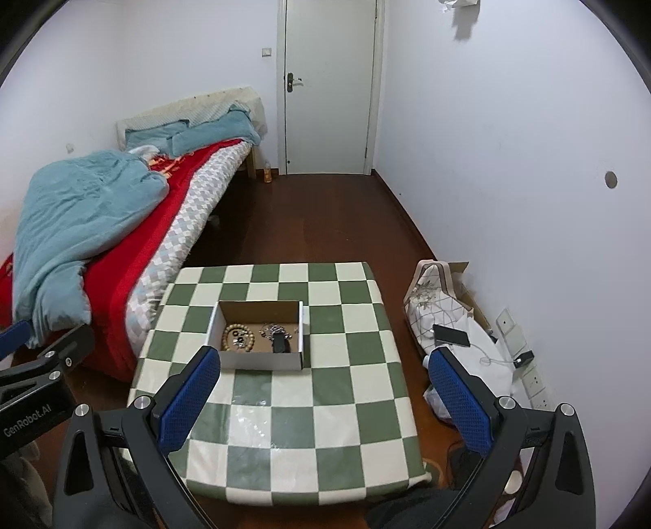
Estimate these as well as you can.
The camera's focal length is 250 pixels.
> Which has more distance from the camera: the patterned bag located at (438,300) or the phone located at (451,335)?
The patterned bag.
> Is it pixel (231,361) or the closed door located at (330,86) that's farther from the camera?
The closed door located at (330,86).
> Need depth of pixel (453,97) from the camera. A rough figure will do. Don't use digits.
Thirty-five inches.
